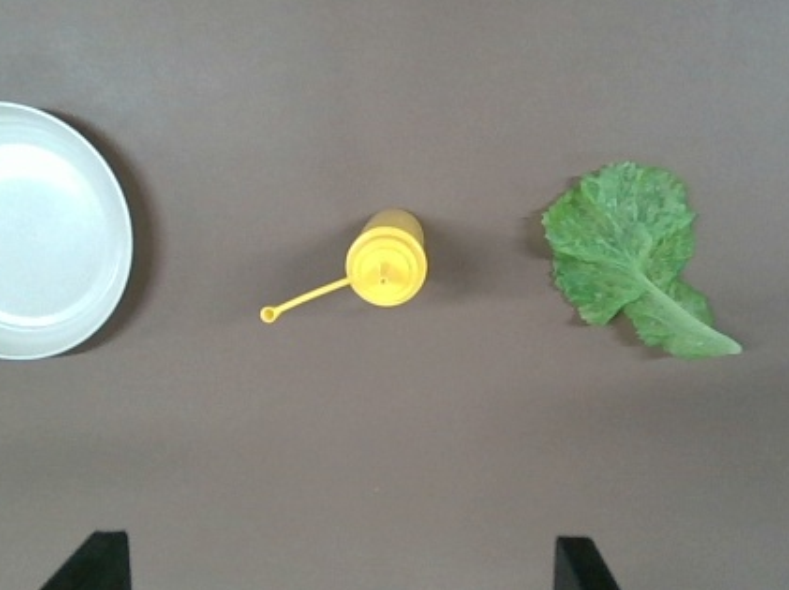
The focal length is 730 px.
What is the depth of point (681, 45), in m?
0.532
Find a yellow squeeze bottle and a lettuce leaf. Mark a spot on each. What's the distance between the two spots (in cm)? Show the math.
Yellow squeeze bottle: at (385, 259), depth ≈ 41.6 cm
Lettuce leaf: at (619, 229), depth ≈ 54.1 cm
Offset across the image ≈ 17.5 cm
Depth offset = 54.1 − 41.6 = 12.5 cm
Straight-line distance = √(offset across the image² + depth offset²) = √(17.5² + 12.5²) = 21.5 cm
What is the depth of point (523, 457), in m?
0.596
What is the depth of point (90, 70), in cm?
55.2
